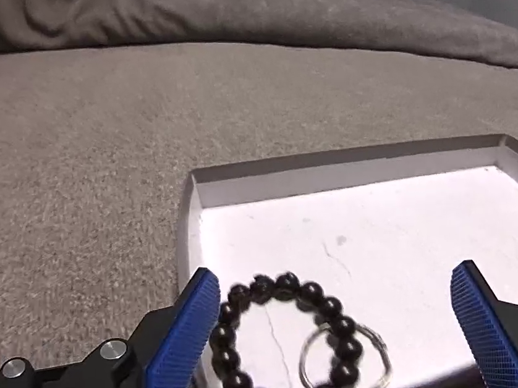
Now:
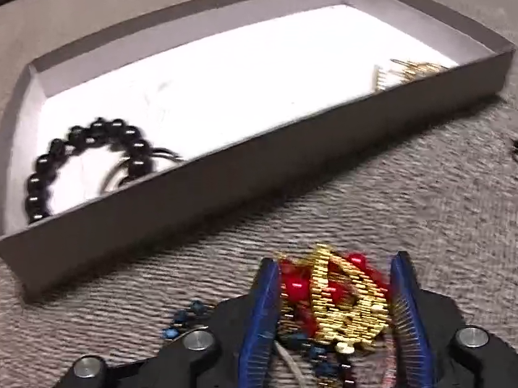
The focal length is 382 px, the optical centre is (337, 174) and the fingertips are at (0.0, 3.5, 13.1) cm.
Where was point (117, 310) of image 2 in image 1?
out of view
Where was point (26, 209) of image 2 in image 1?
[220, 370]
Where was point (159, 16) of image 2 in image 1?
[331, 156]
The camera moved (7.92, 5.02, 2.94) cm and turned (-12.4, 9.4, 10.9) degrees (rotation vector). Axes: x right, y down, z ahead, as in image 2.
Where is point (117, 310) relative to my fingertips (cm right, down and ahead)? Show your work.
In image 1: out of view, so can't triangulate
Depth by eye: about 11.7 cm
Right of the camera: about -8.1 cm
Down from the camera: about 5.0 cm
From the fingertips = (right, down, depth) - fingertips = (-8.1, 5.0, 11.7) - (0.0, 3.5, 13.1) = (-8.1, 1.5, -1.4) cm
Would the fingertips close on that exact spot? no
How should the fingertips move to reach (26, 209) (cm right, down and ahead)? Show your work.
In image 1: (220, 370)
Lens distortion: too large to triangulate
Depth by eye: about 13.6 cm
Right of the camera: about -14.8 cm
Down from the camera: about 1.7 cm
From the fingertips = (right, down, depth) - fingertips = (-14.8, 1.7, 13.6) - (0.0, 3.5, 13.1) = (-14.8, -1.8, 0.5) cm
Would the fingertips close on that exact spot? no
